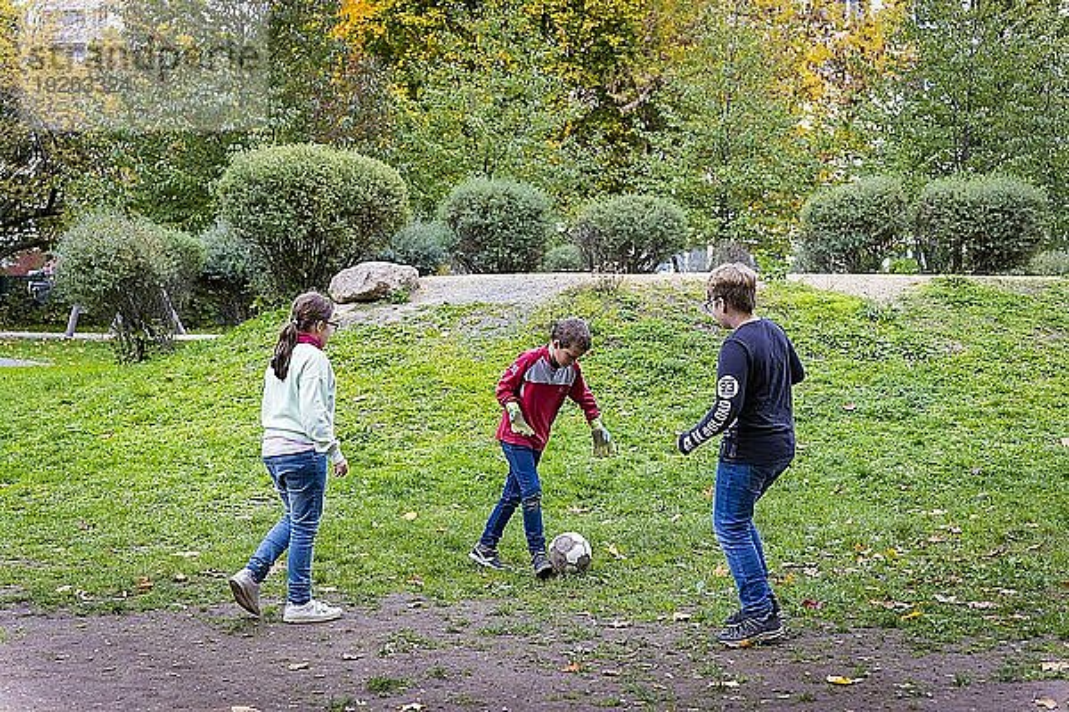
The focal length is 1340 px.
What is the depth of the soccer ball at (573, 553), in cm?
742.6
